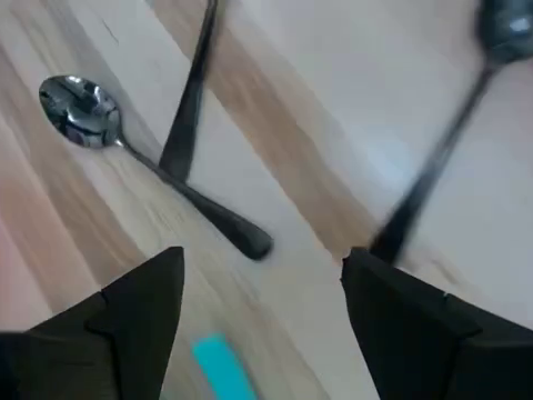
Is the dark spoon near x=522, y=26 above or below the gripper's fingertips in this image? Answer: above
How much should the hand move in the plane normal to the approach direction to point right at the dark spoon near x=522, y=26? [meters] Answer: right 0.119 m; up 0.073 m
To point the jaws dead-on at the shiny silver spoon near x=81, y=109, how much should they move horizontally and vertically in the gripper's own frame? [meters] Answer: left 0.106 m; up 0.030 m
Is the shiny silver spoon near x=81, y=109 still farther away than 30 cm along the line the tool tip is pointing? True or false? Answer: false
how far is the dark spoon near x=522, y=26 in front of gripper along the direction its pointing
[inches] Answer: around 3.2 in
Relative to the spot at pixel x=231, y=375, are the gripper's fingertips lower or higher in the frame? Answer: higher
